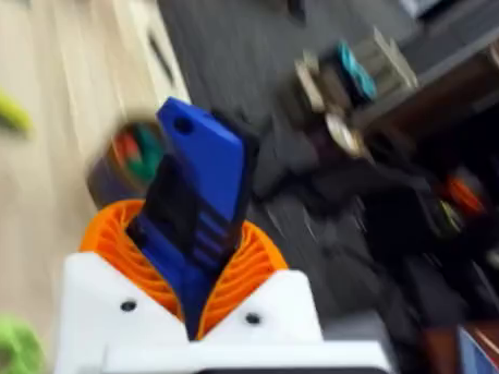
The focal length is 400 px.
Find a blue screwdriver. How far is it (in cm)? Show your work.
Pixel: (195, 213)
Opposite edges: (141, 208), (238, 233)
Apparent span = sqrt((238 - 141)^2 + (233 - 208)^2) = 100 px
Actual span: about 4.4 cm
Depth = focal length * actual span / apparent span = 400 * 4.4 / 100 = 17.6 cm
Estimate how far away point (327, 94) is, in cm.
320.4
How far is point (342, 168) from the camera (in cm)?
146.2
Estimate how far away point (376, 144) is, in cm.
313.7
